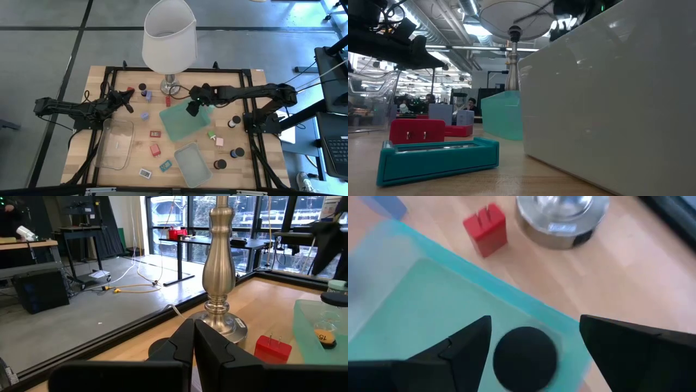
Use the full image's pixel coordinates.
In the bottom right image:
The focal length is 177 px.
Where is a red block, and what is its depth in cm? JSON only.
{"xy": [486, 229], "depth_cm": 20.4}
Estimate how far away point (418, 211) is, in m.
0.272
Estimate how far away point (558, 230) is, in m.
0.228
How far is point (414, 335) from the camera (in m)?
0.225
